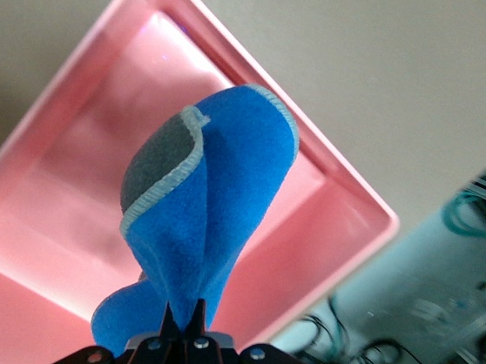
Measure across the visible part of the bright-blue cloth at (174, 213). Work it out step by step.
True size ~ 6.0 cm
Opposite edges: (123, 188), (241, 248)
Apparent size = sqrt((241 - 123)**2 + (248 - 188)**2) = 132 px
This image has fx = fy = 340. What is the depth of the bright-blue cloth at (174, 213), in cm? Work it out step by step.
Depth = focal length * true size / apparent size = 340 * 6.0 / 132 = 15.5 cm
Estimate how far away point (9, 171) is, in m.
0.264
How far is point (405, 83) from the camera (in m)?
0.312
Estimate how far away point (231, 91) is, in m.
0.179
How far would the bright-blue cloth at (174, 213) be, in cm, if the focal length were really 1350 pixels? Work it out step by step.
Depth = focal length * true size / apparent size = 1350 * 6.0 / 132 = 61.4 cm
